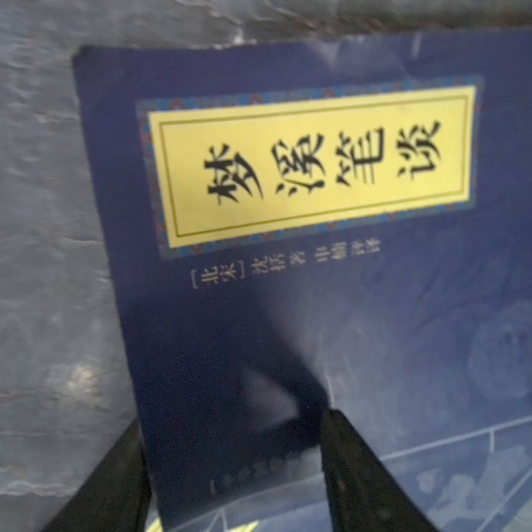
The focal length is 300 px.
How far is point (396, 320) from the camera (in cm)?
9.3
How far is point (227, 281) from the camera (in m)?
0.082
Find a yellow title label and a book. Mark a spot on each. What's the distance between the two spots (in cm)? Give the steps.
Yellow title label: at (259, 169), depth ≈ 7.9 cm
Book: at (377, 210), depth ≈ 8.5 cm
Gap across the image ≈ 3.5 cm
Depth gap = 8.5 - 7.9 = 0.6 cm
Total distance = sqrt(gap across the image^2 + depth gap^2) = sqrt(3.5^2 + 0.6^2) = 3.6 cm
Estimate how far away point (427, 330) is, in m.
0.095
